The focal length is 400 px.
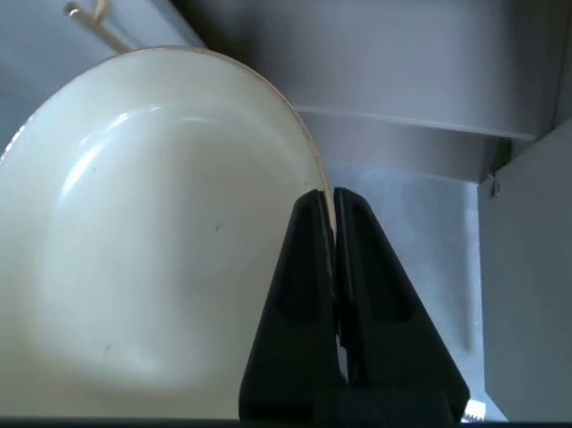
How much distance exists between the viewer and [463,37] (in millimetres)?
529

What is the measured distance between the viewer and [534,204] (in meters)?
0.48

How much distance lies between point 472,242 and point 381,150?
0.28 metres

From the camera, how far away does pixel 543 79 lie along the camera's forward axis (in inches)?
19.11

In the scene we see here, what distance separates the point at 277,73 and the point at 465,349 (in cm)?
68.4

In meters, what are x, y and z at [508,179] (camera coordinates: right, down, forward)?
(0.339, -0.052, 0.584)

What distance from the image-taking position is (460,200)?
0.86 metres

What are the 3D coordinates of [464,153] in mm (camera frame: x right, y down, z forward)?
(362, -123, 783)

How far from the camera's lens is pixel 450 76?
53.0 cm

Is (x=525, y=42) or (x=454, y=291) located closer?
(x=525, y=42)

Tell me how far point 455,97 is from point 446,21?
0.11 meters

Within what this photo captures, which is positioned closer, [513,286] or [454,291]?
[513,286]

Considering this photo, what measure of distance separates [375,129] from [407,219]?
0.22 meters

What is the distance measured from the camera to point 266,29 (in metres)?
0.59

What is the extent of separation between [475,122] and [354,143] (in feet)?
1.17

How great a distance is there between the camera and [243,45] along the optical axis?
605 millimetres

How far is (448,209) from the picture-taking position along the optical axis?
86.5 cm

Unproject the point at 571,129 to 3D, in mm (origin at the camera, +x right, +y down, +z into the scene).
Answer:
(297, -88, 395)

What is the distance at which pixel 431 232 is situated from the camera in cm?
87.3

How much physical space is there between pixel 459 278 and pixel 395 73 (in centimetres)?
51.0
